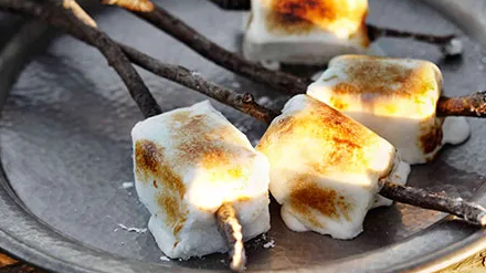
Length of the toasted marshmallow near 392,102 (longest side)? Roughly is fine.
Answer:
Roughly 4 centimeters at its longest.
Estimate the distance from the camera to the wooden twig skewer near 441,203. Roughly is fine.
Answer:
Somewhere near 38 centimeters.
Range to the toasted marshmallow near 392,102? Roughly is fine.
Answer:
It's about 41 centimeters away.
